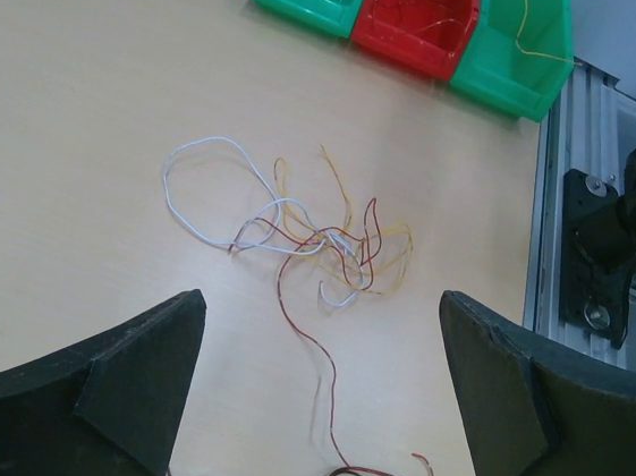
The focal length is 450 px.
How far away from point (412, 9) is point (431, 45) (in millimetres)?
120

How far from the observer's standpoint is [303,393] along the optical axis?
33.0cm

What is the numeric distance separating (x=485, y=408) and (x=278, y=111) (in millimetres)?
385

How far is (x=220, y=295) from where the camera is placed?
347mm

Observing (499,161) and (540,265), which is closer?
(540,265)

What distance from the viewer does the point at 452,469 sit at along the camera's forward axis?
1.092 ft

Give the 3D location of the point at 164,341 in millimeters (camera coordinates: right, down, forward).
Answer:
(-40, 28, 118)

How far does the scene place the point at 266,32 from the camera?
48.5 cm

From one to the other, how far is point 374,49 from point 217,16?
6.73 inches

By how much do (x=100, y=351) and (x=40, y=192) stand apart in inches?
12.14

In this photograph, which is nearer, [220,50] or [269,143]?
[269,143]

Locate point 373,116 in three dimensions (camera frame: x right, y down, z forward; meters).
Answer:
(0.060, -0.130, 0.474)

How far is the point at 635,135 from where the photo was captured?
0.59m

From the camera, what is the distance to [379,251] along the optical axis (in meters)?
0.40

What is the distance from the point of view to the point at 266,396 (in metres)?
0.32

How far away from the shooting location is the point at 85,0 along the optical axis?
0.44 meters

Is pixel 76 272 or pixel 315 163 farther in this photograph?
pixel 315 163

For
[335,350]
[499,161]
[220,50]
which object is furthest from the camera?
[499,161]

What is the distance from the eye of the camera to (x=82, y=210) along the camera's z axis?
349 mm

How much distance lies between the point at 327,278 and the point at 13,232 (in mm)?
236

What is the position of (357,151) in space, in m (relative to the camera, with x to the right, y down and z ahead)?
(0.040, -0.087, 0.447)

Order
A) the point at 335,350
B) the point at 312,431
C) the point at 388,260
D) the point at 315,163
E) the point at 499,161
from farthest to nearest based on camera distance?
the point at 499,161 > the point at 315,163 > the point at 388,260 > the point at 335,350 > the point at 312,431

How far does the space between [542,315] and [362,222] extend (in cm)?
19.9
